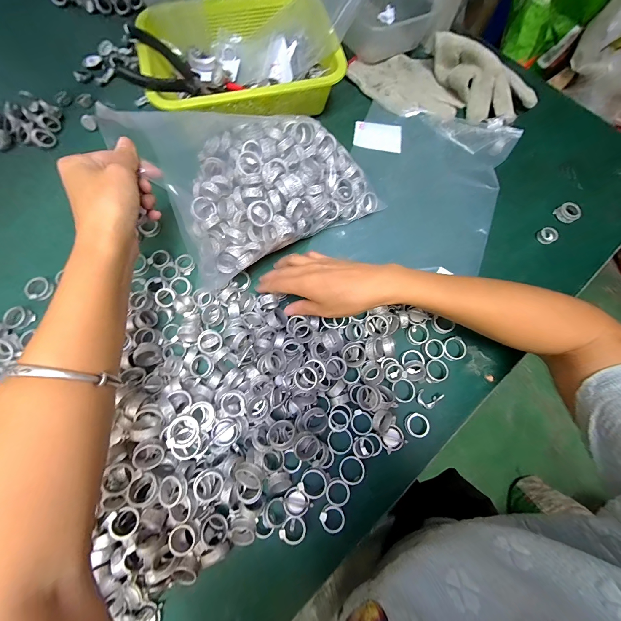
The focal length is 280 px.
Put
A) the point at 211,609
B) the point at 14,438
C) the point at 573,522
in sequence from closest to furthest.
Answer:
1. the point at 14,438
2. the point at 573,522
3. the point at 211,609

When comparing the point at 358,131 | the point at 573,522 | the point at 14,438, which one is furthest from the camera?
the point at 358,131

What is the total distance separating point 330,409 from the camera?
0.310 meters

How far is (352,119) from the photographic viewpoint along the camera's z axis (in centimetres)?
45.0

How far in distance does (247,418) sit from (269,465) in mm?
60

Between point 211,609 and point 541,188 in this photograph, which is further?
point 541,188

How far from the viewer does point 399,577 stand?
20.8 cm

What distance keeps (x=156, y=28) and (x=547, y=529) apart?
0.753 meters

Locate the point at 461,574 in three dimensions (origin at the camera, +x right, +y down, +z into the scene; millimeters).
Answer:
(108, 188, 198)

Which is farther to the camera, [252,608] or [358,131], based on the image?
[358,131]

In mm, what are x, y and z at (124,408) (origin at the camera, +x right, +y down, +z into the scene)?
(-179, 93, 266)

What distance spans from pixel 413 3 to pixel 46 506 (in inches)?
31.96

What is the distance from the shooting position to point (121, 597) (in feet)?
0.844

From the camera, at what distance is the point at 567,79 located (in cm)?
105.4

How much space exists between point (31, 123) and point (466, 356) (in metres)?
0.682

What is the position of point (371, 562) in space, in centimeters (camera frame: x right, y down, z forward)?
(7.3, 30.3, 33.4)

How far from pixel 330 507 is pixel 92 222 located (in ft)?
1.103

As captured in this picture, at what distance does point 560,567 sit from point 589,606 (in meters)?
0.020

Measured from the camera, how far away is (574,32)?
100.2 cm

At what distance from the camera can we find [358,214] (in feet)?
1.251

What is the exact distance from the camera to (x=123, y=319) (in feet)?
0.711

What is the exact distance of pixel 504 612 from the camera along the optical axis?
6.86 inches
